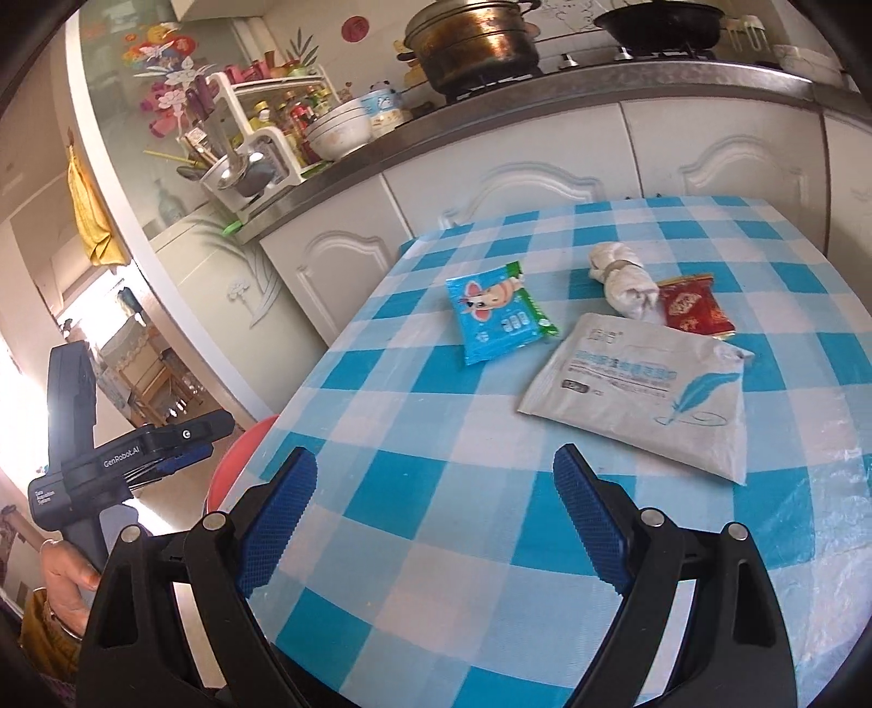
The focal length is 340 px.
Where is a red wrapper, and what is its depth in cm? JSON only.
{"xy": [691, 308], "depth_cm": 18.8}
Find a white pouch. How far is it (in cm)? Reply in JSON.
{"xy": [658, 389], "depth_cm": 16.2}
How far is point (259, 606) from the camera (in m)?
0.156
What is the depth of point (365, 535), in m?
0.182
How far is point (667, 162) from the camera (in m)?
0.345
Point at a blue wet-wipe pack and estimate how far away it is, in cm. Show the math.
Pixel: (497, 316)
Edge pixels: (459, 322), (534, 302)
Size in pixels = sqrt((534 - 459)^2 + (322 - 302)^2) = 78 px
Real size ≈ 6.6 cm
Depth = focal length * real size / size in pixels = 340 * 6.6 / 78 = 28.8 cm
